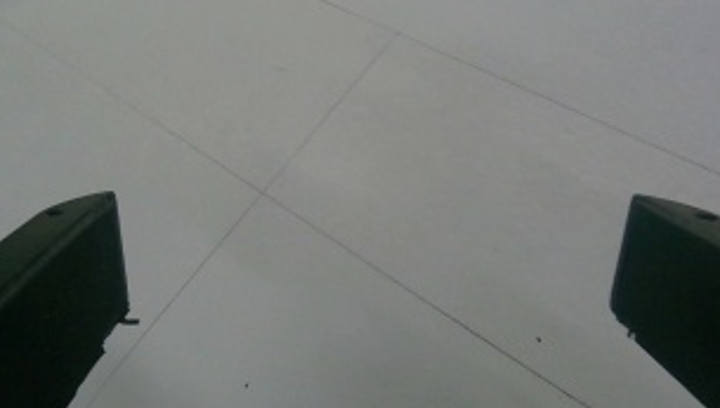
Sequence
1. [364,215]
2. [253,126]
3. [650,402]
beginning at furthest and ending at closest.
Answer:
1. [253,126]
2. [364,215]
3. [650,402]

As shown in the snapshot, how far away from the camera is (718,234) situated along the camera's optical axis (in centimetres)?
7.9

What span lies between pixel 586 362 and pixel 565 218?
1.87 inches

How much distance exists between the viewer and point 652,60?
0.206 metres

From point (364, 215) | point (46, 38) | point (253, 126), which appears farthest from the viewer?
point (46, 38)

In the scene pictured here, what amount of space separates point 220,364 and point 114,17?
0.183 m

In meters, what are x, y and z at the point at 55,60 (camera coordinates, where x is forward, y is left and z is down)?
(0.238, 0.150, -0.071)

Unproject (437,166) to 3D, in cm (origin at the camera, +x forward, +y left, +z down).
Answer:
(19.5, -2.9, -1.4)

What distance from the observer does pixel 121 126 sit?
21.8 cm

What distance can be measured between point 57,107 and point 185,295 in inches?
4.63

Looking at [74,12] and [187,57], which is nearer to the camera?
[187,57]

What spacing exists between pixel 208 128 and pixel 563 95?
143 millimetres

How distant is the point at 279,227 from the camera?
19.1 centimetres

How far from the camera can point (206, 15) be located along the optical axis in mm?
241

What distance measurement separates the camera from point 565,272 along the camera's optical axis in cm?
17.5

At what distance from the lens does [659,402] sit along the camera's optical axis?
157 mm

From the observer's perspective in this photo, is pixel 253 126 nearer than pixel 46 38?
Yes

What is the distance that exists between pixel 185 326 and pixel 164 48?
13.4 cm

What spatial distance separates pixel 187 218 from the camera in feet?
0.643

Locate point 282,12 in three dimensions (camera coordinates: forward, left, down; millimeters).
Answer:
(236, 37, -90)

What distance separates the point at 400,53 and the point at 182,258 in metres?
0.123

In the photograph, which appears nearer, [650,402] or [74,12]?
[650,402]

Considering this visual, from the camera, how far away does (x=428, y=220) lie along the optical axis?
0.187 meters
